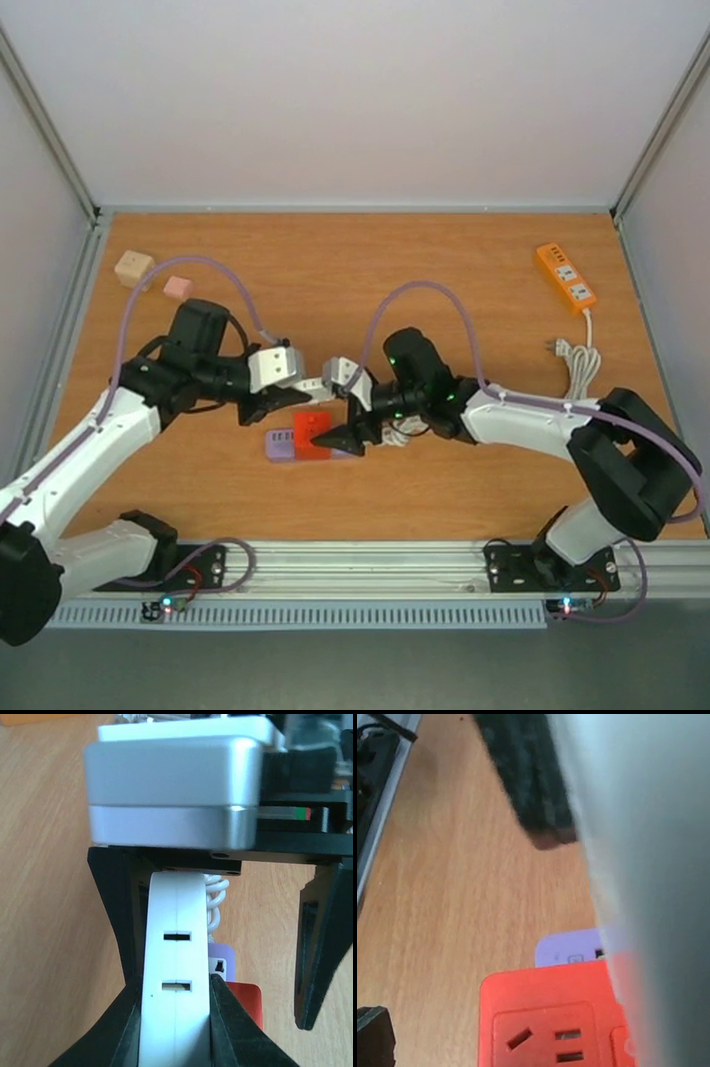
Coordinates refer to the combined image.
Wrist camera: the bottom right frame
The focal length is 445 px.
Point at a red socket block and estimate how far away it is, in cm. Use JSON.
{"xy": [549, 1058], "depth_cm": 12.7}
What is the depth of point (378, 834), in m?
0.337
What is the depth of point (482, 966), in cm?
25.3
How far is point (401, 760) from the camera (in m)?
0.396
